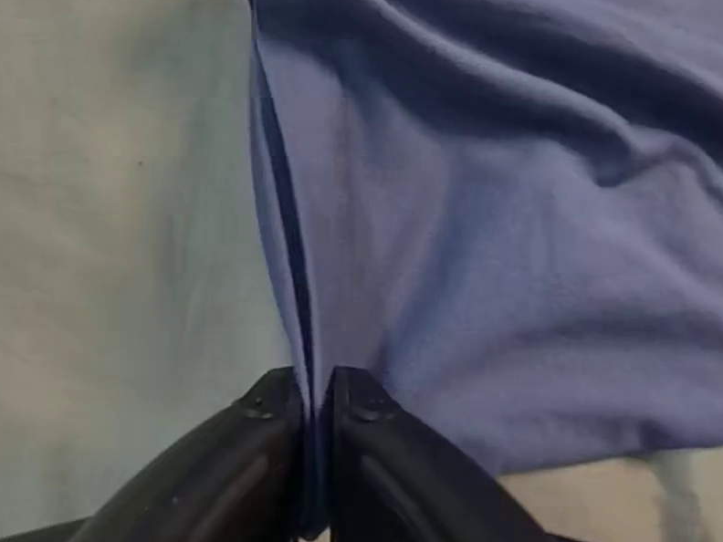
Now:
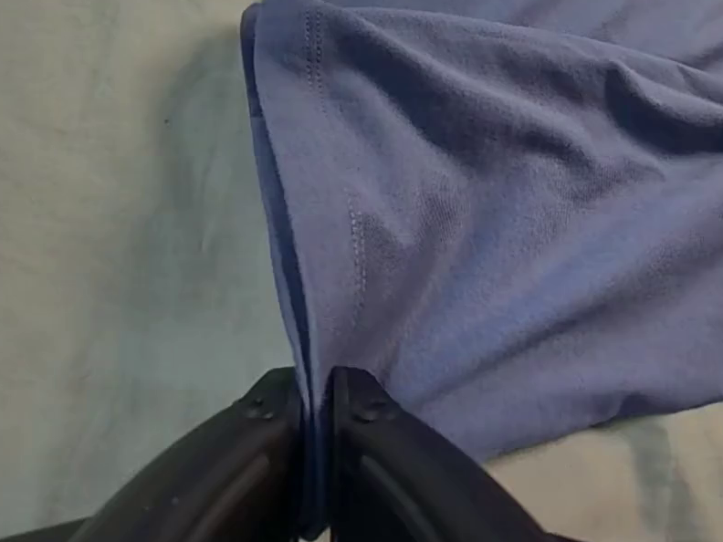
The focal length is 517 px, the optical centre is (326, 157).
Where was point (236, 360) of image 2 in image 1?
hidden
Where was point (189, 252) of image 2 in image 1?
[172, 307]
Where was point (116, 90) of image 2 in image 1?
[83, 113]
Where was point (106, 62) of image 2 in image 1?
[71, 78]
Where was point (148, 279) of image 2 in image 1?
[129, 339]
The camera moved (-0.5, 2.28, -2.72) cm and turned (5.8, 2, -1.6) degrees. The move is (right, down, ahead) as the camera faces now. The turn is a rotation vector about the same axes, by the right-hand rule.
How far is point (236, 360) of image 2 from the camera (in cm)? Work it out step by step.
Same point in image 1: hidden, so can't triangulate
Depth ≈ 13.8 cm
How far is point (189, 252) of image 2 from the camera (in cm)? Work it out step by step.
Same point in image 1: (172, 307)
Lens distortion: too large to triangulate
Depth ≈ 15.1 cm
